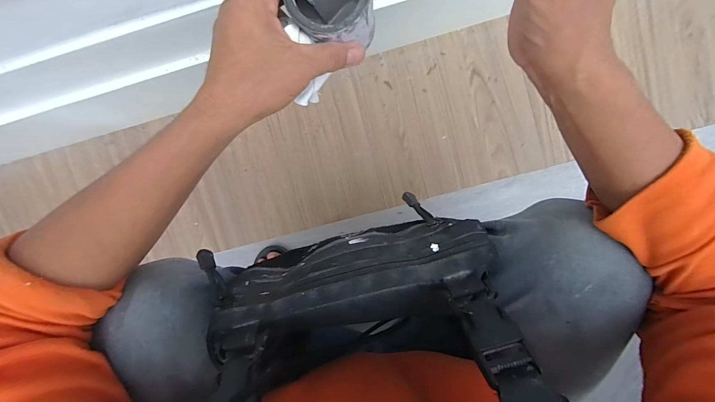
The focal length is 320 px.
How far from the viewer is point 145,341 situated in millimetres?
239

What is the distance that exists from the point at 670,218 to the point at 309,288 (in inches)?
10.14

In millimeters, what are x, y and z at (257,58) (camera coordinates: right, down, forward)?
(-73, -105, 232)

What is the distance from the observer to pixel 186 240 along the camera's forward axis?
2.231 ft

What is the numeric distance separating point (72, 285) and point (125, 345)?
0.057 meters

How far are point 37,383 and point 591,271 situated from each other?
0.385m

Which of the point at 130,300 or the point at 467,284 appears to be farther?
the point at 130,300

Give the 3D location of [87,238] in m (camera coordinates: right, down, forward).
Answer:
(-0.196, 0.027, 0.229)

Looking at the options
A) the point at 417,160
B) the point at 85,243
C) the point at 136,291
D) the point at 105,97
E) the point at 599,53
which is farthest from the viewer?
the point at 105,97

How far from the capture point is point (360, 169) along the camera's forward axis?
64.9 centimetres

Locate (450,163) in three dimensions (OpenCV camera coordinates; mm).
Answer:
(189, -75, 640)

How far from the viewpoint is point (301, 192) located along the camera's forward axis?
2.161 ft

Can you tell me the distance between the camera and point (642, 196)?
0.219 metres

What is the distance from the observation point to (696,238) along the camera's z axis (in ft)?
0.689

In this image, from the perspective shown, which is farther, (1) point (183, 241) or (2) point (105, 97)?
(2) point (105, 97)

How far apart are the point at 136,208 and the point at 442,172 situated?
1.740 ft

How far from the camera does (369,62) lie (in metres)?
0.616

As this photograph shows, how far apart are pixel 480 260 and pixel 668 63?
679 mm

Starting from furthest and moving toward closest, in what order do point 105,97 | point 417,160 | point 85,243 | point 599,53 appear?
point 105,97 → point 417,160 → point 85,243 → point 599,53

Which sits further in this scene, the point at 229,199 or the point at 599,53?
the point at 229,199

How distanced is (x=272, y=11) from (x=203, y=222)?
0.552 metres

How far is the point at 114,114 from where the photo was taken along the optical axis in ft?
3.436

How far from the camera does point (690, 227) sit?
21.0 cm
